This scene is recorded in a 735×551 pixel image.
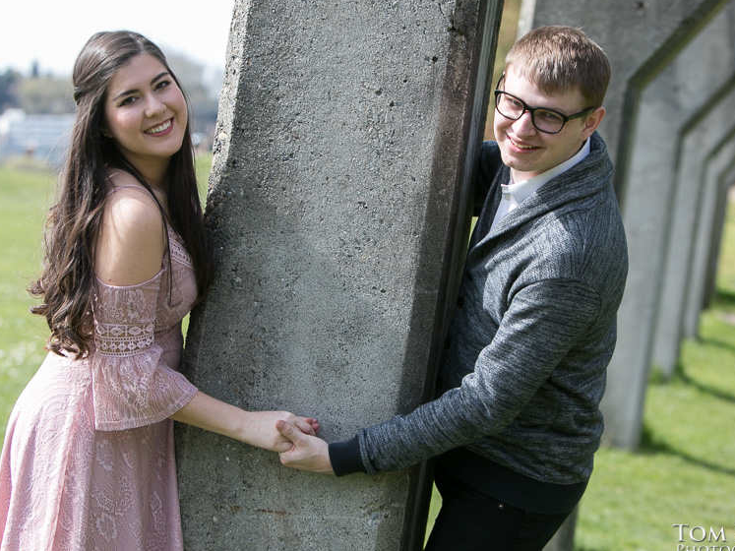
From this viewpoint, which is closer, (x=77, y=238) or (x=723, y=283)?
(x=77, y=238)

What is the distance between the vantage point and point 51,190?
2600 mm

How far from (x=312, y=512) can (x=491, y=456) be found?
23.5 inches

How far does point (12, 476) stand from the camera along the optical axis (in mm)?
2644

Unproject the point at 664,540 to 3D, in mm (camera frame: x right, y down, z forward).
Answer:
(2105, 1879, 6137)

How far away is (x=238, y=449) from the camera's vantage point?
2.74 meters

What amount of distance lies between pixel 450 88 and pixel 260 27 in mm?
613

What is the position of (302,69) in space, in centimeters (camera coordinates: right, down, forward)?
(-20, -63, 261)

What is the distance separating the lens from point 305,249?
2651 millimetres

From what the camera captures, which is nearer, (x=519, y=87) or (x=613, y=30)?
(x=519, y=87)

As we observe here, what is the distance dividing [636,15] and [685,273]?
7027mm

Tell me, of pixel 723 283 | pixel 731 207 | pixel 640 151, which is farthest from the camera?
pixel 731 207

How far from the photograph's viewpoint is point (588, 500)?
6837 mm

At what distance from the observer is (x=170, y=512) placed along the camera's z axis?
2.77 m

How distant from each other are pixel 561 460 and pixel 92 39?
6.29 ft

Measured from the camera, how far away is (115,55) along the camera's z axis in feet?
8.37

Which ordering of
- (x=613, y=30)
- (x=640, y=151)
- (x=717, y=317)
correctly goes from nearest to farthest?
1. (x=613, y=30)
2. (x=640, y=151)
3. (x=717, y=317)

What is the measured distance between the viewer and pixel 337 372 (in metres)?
2.67

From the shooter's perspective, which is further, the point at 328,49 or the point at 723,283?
the point at 723,283

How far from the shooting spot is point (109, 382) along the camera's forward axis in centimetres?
247

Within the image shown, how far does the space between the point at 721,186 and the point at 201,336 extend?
1646 centimetres

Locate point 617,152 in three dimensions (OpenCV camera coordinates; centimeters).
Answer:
(138, -68, 476)

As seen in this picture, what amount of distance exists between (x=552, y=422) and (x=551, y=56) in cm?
106
